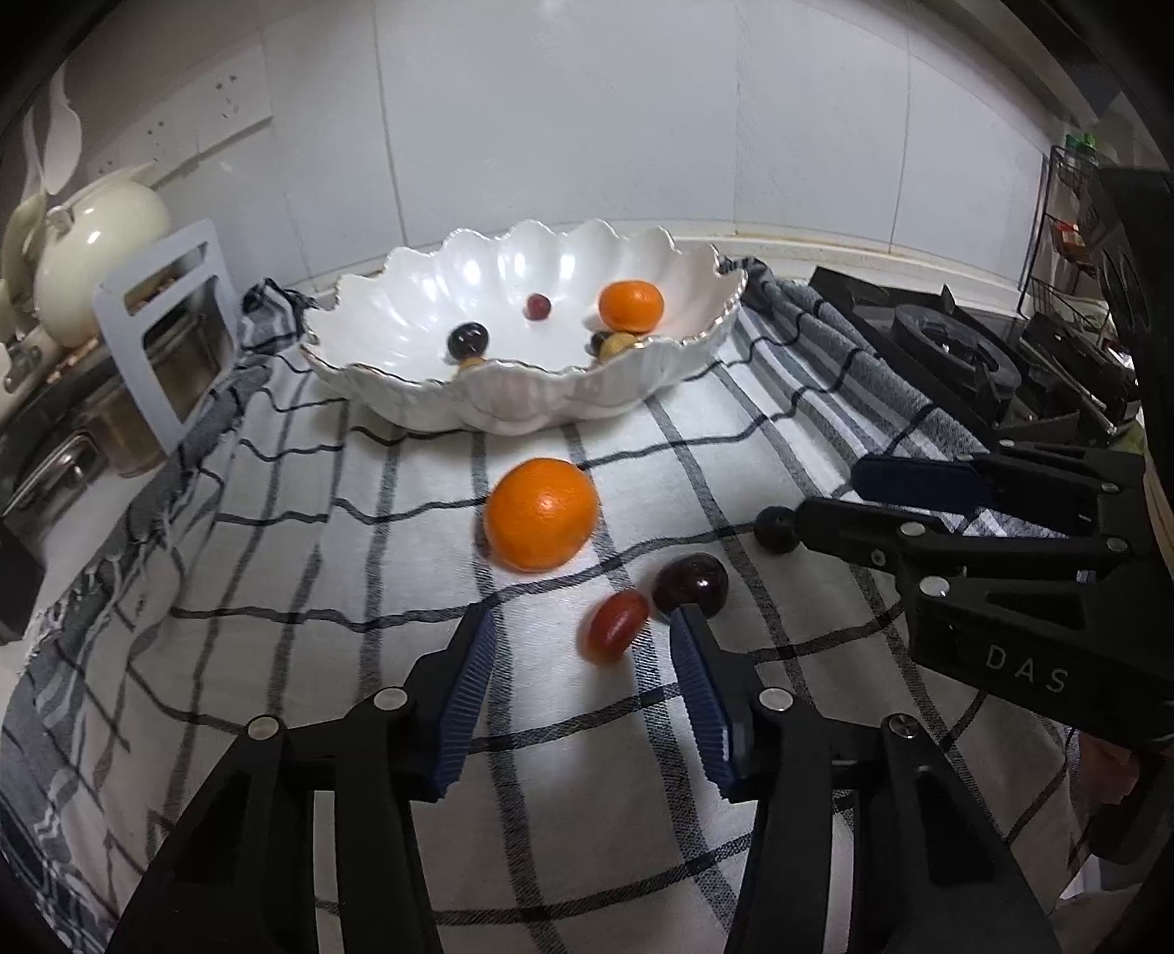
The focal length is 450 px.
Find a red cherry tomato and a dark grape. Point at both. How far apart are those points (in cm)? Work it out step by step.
Red cherry tomato: at (615, 627), depth ≈ 15.2 cm
Dark grape: at (690, 583), depth ≈ 15.3 cm
Gap across the image ≈ 3.0 cm
Depth gap = 15.3 − 15.2 = 0.1 cm
Straight-line distance = √(gap across the image² + depth gap²) = √(3.0² + 0.1²) = 3.0 cm
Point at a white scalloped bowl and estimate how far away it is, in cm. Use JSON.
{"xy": [514, 381], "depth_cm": 16.9}
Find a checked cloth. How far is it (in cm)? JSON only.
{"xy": [367, 528], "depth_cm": 20.1}
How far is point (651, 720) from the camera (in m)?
0.138
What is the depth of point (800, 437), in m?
0.232
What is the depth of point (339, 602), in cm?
17.1
